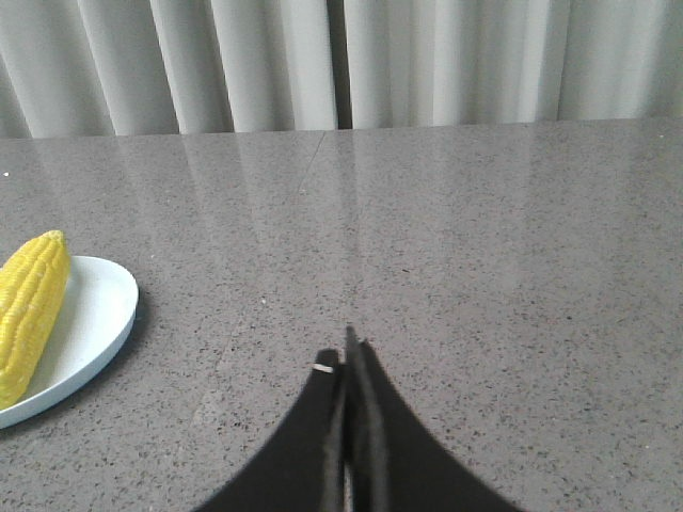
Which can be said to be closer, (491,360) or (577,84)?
(491,360)

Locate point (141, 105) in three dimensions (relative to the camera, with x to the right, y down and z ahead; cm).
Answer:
(-29.6, -20.9, 79.7)

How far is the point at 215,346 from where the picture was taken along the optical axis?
0.37 metres

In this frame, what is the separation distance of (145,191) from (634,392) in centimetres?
52.2

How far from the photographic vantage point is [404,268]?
0.43 metres

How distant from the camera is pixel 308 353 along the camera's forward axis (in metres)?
0.35

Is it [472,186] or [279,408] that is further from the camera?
[472,186]

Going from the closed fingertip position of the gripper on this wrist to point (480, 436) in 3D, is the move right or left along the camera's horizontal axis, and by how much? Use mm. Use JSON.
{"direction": "right", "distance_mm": 75}

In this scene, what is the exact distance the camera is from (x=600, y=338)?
345mm

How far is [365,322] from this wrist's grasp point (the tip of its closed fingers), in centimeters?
26.4

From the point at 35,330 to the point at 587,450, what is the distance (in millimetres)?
343

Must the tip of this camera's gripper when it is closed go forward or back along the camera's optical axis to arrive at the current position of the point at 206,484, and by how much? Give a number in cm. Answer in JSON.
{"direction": "forward", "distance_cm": 15.9}

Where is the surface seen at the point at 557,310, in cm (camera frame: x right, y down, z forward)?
(15.5, 4.7, 37.3)

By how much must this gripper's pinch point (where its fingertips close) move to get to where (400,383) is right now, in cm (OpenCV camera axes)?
(3.6, 5.4, 20.9)

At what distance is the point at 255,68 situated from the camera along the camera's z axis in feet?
2.46

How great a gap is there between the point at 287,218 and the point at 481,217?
19.0cm

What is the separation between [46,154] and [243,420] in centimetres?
61.7

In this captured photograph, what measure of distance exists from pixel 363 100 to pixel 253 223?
31.1 centimetres

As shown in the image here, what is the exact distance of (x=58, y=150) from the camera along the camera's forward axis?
765 mm

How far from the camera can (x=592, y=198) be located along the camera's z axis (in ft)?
1.68

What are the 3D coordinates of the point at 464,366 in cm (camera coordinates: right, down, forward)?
(8.0, 7.8, 33.3)

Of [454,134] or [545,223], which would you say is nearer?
[545,223]

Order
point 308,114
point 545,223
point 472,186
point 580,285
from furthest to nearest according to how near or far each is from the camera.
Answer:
point 308,114 > point 472,186 > point 545,223 > point 580,285

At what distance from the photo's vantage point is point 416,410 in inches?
12.05

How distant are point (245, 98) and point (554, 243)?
0.50m

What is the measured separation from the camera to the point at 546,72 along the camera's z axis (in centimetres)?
68.4

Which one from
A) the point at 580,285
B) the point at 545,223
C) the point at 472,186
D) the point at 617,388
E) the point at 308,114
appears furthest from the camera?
the point at 308,114
